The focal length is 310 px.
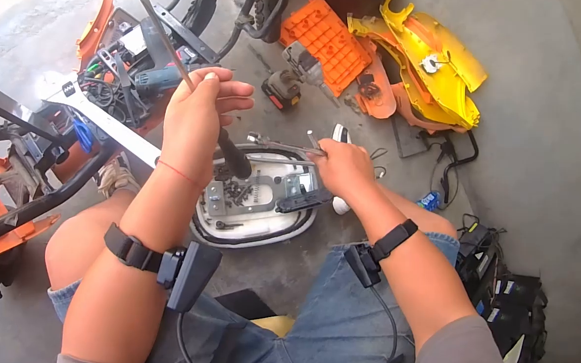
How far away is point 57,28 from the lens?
64.5cm

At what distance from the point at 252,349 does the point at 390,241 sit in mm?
261

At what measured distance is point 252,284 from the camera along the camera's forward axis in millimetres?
895

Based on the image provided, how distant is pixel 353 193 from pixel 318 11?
2.884ft

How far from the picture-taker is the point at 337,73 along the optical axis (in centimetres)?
103.8

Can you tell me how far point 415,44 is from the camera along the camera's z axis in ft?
3.100

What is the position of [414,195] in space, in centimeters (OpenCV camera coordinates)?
(50.9, 6.9, 118.7)

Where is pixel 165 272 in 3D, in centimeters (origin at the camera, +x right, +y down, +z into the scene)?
(-11.1, 8.6, 25.2)

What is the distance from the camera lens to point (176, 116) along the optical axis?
269 mm

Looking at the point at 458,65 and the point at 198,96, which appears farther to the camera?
the point at 458,65

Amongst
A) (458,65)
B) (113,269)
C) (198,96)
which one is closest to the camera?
(113,269)

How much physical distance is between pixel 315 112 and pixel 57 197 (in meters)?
0.802

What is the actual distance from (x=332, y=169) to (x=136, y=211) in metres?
0.293

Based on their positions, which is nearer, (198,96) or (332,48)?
(198,96)

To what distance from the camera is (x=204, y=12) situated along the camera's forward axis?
60.3 cm

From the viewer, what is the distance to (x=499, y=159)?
108.1 centimetres

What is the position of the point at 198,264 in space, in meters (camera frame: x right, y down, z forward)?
(-0.081, 0.077, 0.260)

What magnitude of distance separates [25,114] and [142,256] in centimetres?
49.3

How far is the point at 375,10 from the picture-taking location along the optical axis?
99.0cm

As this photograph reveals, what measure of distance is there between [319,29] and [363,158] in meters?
0.756

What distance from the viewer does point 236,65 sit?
0.880 metres

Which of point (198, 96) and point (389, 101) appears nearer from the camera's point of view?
point (198, 96)

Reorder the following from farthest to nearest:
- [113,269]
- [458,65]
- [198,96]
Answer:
[458,65] > [198,96] > [113,269]
